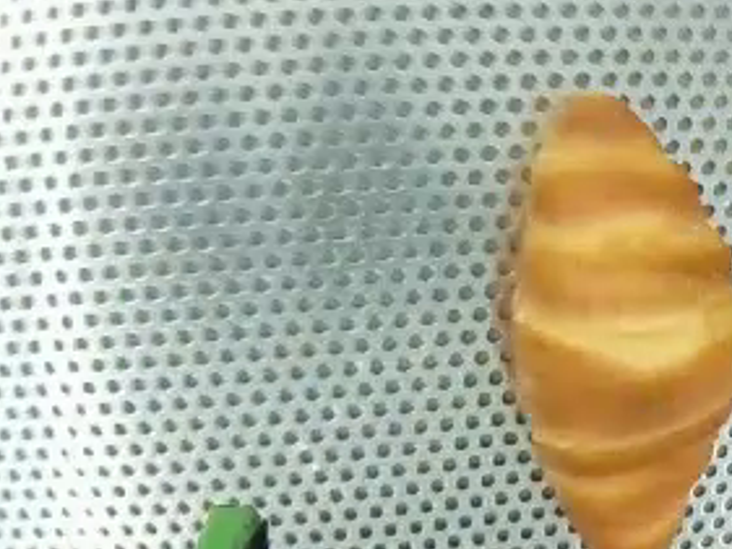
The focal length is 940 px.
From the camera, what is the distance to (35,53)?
0.861 feet

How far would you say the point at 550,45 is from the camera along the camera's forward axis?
26.6 centimetres

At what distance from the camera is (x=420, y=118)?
0.884 feet

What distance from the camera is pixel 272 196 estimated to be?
10.75 inches

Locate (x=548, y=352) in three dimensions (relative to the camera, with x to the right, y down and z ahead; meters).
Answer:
(0.048, 0.021, 0.247)

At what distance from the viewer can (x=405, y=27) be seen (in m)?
0.263

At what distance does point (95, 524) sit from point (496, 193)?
16.7 centimetres

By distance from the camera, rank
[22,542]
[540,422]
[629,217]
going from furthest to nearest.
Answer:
[22,542], [540,422], [629,217]

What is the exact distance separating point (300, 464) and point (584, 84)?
14.6 centimetres

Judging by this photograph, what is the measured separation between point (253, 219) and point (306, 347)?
42mm

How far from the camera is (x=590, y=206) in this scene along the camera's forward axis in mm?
241

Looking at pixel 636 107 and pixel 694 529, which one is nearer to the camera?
pixel 636 107

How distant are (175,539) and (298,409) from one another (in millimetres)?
62

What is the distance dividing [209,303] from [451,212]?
77mm

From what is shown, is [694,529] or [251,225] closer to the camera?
[251,225]

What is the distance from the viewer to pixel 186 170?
0.898 ft

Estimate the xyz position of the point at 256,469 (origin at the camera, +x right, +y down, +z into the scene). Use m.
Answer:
(-0.035, 0.061, 0.292)

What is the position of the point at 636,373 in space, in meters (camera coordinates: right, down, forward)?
(0.070, 0.026, 0.237)

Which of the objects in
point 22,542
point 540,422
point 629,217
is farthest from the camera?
point 22,542

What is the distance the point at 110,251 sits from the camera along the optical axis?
10.85 inches

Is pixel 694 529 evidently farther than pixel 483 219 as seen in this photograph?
Yes

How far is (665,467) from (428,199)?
10.4 cm

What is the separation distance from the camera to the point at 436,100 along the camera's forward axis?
0.881ft
